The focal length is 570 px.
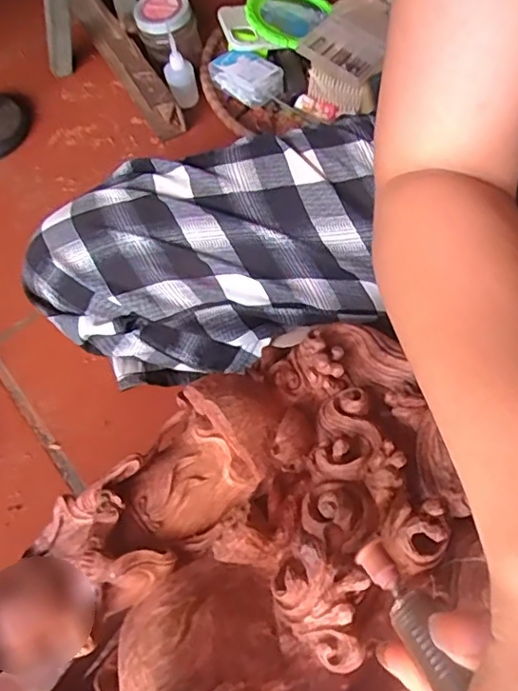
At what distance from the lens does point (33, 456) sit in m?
0.553

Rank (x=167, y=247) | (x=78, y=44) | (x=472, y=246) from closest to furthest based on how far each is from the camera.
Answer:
(x=472, y=246)
(x=167, y=247)
(x=78, y=44)

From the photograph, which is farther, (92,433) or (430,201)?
(92,433)

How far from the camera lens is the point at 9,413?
22.56 inches

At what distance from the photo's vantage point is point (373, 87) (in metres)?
0.638

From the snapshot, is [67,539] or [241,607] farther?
[67,539]

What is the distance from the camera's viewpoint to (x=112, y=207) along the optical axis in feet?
1.585

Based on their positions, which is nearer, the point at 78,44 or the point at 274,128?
the point at 274,128

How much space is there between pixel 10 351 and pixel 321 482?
0.422 meters

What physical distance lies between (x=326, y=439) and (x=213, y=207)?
0.223 meters

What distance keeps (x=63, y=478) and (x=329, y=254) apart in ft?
1.054

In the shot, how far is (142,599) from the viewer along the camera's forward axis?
0.304 m

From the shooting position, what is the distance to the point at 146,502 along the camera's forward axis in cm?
31.8

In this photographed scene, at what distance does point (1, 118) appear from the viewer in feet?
2.309

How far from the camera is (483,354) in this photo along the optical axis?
20.0 cm

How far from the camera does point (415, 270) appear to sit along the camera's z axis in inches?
9.64

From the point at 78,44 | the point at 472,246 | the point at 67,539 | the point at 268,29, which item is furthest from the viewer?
the point at 78,44

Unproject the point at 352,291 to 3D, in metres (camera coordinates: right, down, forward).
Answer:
(0.075, -0.044, 0.451)

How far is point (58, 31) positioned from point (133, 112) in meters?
0.124

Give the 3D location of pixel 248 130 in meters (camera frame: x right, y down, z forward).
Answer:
(-0.012, -0.264, 0.687)

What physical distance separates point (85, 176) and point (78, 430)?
1.037ft

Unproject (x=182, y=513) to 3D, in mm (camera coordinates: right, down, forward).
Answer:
(-41, 90, 320)

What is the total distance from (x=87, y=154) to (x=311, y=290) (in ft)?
1.347
